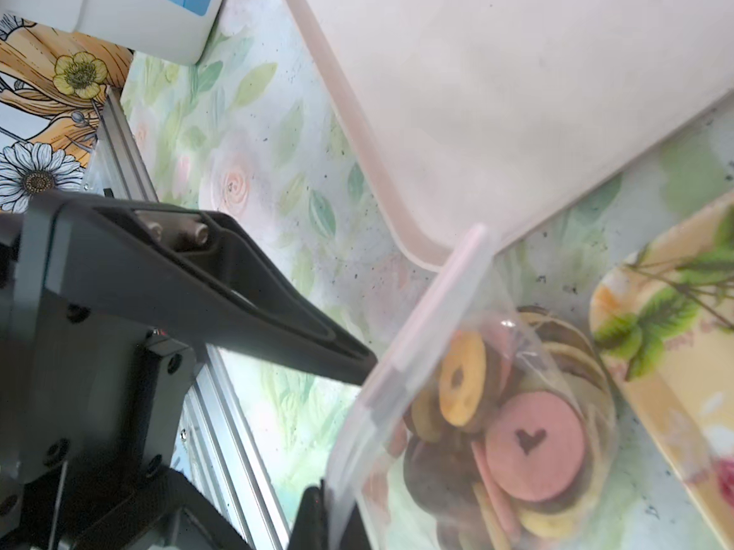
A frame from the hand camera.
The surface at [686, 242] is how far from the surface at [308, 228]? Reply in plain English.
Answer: distance from the surface at [308, 228] to the surface at [686, 242] is roughly 7.8in
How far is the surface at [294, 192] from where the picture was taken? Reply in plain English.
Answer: In camera coordinates, the surface at [294, 192] has a depth of 11.6in.
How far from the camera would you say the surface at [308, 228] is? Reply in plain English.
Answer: As far as I can tell, the surface at [308, 228] is 11.2in from the camera.
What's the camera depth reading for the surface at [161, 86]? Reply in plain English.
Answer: In this image, the depth of the surface at [161, 86] is roughly 17.4in.
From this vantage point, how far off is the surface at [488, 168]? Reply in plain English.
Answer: The surface at [488, 168] has a depth from the camera of 8.0in.
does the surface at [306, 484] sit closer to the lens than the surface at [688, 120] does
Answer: No
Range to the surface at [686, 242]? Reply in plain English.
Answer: Looking through the camera, the surface at [686, 242] is about 6.0in away.
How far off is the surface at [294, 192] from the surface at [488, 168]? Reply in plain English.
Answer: Straight-line distance, the surface at [488, 168] to the surface at [294, 192]: 5.6in.
